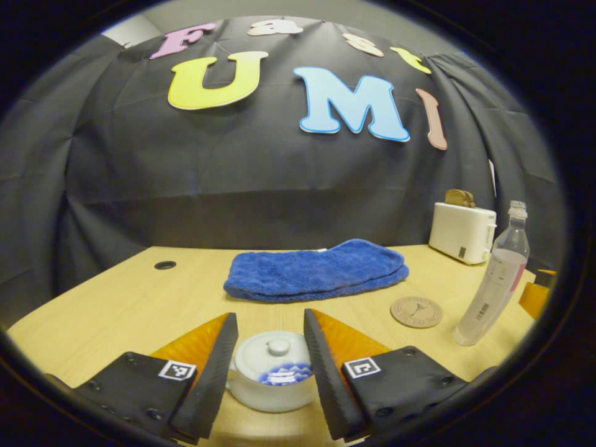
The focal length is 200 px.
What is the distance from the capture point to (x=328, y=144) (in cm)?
53.6

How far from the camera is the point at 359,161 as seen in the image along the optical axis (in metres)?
0.55

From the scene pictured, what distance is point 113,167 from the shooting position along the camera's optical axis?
0.41 metres

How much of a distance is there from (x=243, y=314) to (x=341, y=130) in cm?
58.5

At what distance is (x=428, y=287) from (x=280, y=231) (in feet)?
1.39

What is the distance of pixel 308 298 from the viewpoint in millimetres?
308

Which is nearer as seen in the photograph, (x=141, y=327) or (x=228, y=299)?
(x=141, y=327)

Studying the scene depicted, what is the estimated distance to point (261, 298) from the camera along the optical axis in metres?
0.29

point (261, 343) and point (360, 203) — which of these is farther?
point (360, 203)

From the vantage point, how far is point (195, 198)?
51.3 centimetres

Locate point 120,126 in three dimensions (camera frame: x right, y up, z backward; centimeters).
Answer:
(-56.3, 38.3, -37.6)

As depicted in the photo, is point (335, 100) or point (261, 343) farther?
point (335, 100)

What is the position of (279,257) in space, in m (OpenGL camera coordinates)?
(-0.040, -0.082, -0.418)

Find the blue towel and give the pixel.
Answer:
(315, 271)

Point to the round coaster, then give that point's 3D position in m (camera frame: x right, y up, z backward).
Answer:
(416, 311), at (0.191, -0.150, -0.241)

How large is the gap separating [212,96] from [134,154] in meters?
0.32

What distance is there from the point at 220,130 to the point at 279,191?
272 millimetres

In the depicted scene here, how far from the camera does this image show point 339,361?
72mm

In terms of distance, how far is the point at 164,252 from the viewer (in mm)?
492

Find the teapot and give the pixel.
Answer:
(272, 372)
